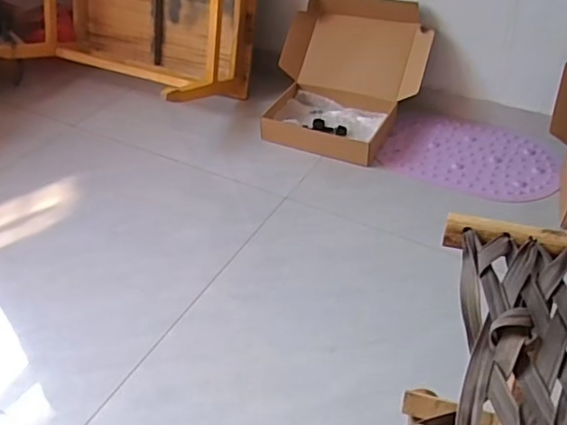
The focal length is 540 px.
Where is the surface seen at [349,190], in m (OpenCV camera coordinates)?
(0.188, -0.061, 1.532)

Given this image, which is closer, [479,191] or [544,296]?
[544,296]

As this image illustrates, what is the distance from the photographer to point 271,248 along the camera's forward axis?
137.4cm

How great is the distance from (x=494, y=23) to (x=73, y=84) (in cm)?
161.1

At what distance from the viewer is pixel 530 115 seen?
1.748m

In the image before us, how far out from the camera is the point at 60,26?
2048mm

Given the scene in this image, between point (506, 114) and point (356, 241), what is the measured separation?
31.83 inches

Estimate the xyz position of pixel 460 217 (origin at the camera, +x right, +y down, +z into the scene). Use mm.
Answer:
(153, 4, 467)

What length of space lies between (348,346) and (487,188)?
724 millimetres

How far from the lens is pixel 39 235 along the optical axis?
55.32 inches

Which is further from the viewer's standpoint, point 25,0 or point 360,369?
point 25,0

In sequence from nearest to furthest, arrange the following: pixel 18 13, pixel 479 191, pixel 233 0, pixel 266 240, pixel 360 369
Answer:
pixel 360 369 → pixel 266 240 → pixel 479 191 → pixel 233 0 → pixel 18 13

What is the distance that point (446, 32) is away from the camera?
1.837 m

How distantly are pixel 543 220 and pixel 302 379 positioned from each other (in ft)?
2.635

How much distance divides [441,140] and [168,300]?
1038 millimetres

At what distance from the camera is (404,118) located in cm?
188.2

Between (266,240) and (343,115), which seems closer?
(266,240)

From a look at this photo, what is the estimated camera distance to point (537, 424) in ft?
1.097

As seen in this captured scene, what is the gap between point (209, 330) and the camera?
1.153 meters

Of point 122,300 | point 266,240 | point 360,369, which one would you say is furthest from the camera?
point 266,240

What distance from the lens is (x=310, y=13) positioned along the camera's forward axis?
185.9 cm

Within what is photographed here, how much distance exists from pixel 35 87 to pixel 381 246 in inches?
61.57

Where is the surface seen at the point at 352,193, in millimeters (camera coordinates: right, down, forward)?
(194, -53, 1521)
